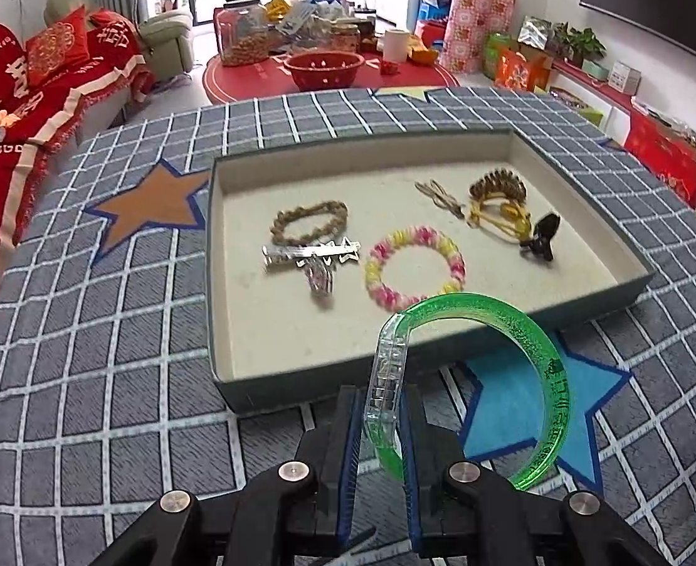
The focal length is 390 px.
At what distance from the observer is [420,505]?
0.07 metres

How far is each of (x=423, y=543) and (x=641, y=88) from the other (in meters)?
2.43

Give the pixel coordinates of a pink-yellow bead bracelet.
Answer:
[416, 267]

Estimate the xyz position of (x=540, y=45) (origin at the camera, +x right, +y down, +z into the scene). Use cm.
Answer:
(124.0, -161.1, 199.5)

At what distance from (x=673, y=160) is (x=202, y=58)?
3.29 metres

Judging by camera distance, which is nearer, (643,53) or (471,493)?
(471,493)

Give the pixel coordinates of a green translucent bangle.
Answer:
(534, 346)

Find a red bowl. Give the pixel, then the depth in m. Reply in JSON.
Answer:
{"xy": [324, 69], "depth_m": 0.721}

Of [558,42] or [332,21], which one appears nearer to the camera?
[332,21]

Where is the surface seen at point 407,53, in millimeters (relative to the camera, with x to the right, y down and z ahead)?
(162, -687, 1003)

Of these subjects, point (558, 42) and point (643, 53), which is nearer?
point (643, 53)

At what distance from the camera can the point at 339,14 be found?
1122 mm

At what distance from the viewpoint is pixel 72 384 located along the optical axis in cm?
19.5

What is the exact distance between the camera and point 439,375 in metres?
0.20

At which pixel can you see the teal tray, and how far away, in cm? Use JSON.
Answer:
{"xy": [277, 399], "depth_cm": 18.4}

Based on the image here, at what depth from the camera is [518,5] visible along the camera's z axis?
1.99 m

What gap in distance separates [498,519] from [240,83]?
3.434ft

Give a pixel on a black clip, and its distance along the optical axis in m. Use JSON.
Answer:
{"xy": [542, 237], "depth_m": 0.253}

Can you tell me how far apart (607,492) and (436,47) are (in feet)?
9.35

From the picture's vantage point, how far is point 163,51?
1.87 meters

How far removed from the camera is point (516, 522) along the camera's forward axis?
5.7 cm

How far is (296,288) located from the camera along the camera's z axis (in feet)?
0.80

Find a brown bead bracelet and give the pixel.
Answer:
[308, 221]
